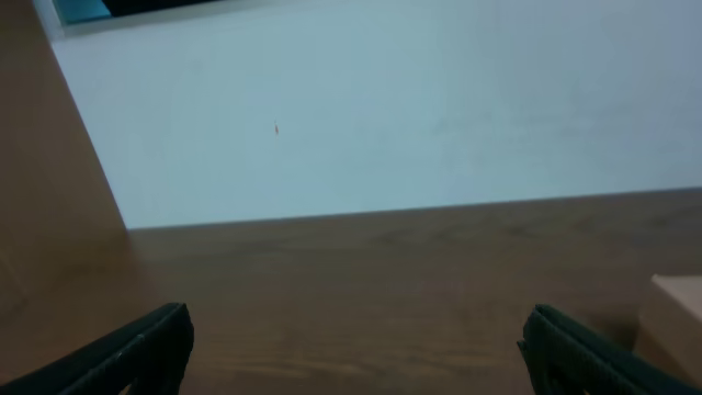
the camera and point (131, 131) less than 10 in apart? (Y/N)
N
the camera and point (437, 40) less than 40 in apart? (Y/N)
Y
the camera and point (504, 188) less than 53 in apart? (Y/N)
Y
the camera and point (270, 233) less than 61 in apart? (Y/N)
Y
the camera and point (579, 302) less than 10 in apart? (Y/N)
N
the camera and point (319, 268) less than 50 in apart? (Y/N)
Y
